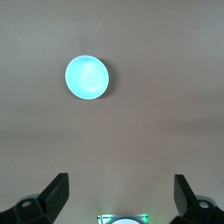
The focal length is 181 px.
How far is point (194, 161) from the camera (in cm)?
61.7
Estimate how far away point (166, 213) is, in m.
0.683
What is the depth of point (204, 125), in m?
0.578
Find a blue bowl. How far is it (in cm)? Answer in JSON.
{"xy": [87, 77], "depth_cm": 53.5}
